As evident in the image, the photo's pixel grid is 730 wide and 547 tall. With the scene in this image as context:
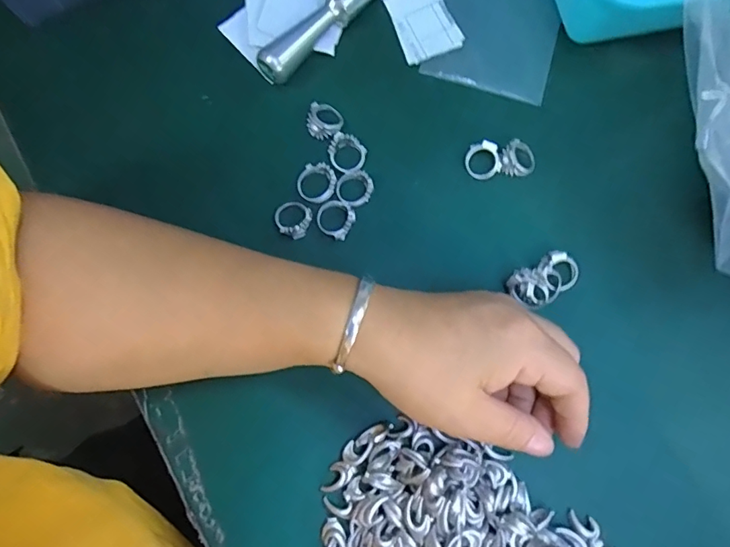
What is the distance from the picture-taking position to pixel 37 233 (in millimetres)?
218

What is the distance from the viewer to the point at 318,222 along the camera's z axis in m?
0.285

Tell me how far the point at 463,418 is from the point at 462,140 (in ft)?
0.579

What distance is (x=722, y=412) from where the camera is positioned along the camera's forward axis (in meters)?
0.277

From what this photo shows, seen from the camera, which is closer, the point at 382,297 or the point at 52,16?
the point at 382,297

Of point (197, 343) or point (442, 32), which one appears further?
point (442, 32)

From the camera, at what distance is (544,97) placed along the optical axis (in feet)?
1.006

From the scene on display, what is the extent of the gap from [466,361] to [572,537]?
5.09 inches

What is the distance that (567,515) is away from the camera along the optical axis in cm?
25.9

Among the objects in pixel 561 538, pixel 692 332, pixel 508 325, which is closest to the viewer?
pixel 508 325

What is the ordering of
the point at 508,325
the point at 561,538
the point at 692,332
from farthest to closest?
the point at 692,332 → the point at 561,538 → the point at 508,325

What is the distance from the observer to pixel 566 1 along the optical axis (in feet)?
1.017

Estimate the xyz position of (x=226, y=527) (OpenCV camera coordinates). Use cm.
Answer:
(-7.3, 13.5, 25.6)

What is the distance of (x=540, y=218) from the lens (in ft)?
0.995

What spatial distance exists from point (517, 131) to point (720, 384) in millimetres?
192

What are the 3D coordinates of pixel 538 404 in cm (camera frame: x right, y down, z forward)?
(9.3, 7.0, 25.7)

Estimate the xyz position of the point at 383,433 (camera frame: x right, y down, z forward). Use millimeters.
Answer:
(10, 87, 260)

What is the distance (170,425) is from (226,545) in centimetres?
7.0

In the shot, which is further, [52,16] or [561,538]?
[52,16]

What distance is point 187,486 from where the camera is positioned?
0.260 meters

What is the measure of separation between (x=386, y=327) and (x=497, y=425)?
6.9cm

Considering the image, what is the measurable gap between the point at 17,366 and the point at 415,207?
0.220 metres

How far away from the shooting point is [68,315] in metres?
0.217
